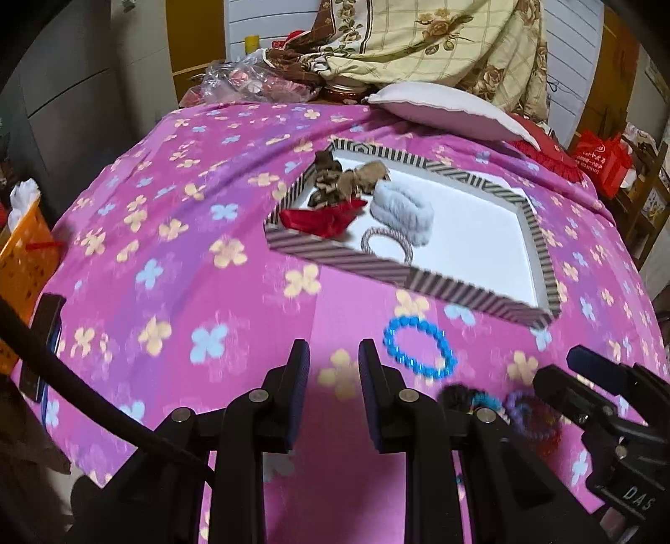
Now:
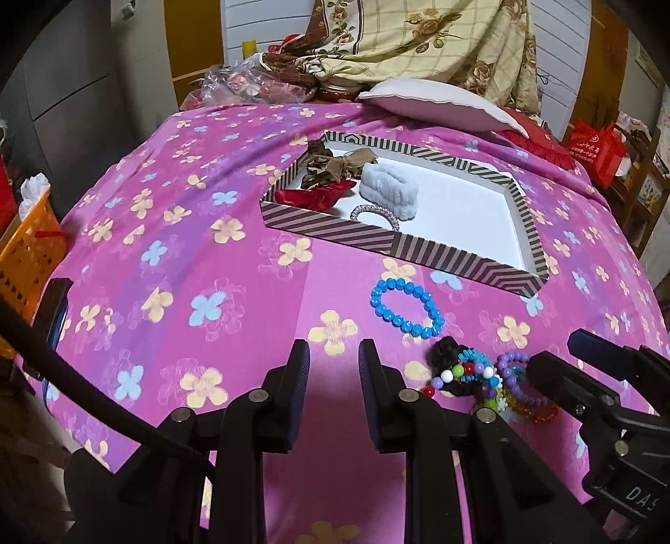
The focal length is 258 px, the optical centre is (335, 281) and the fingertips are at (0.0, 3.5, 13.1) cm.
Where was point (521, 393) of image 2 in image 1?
[526, 432]
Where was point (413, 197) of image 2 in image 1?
[429, 223]
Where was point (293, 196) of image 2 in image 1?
[300, 217]
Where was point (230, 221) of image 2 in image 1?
[230, 242]
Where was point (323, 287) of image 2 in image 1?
[332, 324]
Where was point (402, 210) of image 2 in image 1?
[416, 236]
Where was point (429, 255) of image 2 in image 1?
[444, 290]
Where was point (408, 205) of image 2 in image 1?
[424, 230]
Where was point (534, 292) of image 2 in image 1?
[545, 325]
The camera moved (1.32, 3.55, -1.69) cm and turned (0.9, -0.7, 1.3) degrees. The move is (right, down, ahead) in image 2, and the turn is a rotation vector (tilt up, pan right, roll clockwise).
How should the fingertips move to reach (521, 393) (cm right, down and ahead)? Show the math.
Same point in image 1: (526, 432)
Lens distortion: too large to triangulate
Depth by eye ≈ 16.5 cm
Right of the camera ≈ 16.2 cm
Down from the camera ≈ 9.8 cm
Offset = (right, down, depth) − fingertips = (16.2, 9.8, 16.5) − (0.0, 3.5, 13.1) = (16.2, 6.3, 3.4) cm
Between the fingers? no
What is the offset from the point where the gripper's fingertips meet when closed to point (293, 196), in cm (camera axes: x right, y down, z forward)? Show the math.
Same point in image 1: (300, 217)
Lens distortion: too large to triangulate
Depth by eye ≈ 28.1 cm
Right of the camera ≈ -4.8 cm
Down from the camera ≈ -9.7 cm
Offset = (right, down, depth) − fingertips = (-4.8, -9.7, 28.1) − (0.0, 3.5, 13.1) = (-4.8, -13.2, 15.0) cm
Between the fingers? no
